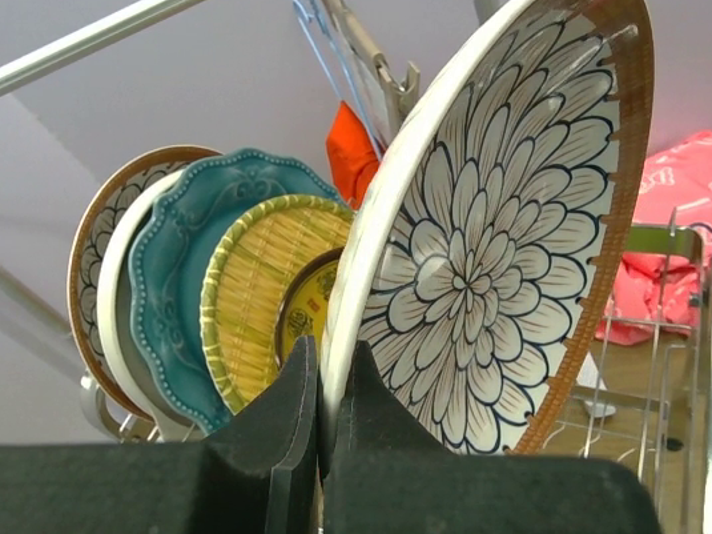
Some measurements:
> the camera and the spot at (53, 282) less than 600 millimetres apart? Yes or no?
No.
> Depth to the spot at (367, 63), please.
411 millimetres.
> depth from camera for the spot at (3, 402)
661 millimetres.
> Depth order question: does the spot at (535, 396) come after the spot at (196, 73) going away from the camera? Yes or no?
No.
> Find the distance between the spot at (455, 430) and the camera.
218 millimetres.
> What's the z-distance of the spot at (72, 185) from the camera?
838 millimetres.
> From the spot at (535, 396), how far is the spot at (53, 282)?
745 millimetres.
